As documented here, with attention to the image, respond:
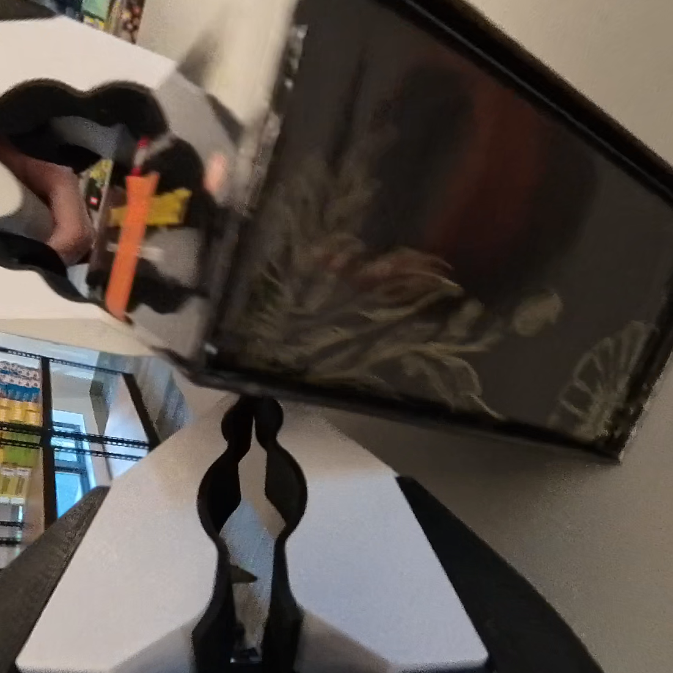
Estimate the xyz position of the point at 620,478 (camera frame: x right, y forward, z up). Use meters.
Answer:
(0.068, 0.129, -0.037)

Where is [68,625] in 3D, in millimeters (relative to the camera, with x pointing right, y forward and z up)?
(-37, 57, -40)

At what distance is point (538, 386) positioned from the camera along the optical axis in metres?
0.111

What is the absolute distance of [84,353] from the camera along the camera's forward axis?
4.247 m

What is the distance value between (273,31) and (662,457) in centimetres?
11.9

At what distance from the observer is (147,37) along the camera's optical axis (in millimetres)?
1285

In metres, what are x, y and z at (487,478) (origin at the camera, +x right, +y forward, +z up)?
(0.045, 0.156, -0.047)

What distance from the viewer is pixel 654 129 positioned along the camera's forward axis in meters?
0.153

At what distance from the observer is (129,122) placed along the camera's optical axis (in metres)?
0.164

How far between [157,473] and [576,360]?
9.2 centimetres

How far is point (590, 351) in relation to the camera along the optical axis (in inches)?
4.63

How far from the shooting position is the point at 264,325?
0.073m

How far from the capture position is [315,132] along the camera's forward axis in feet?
0.236

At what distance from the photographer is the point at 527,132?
0.305ft
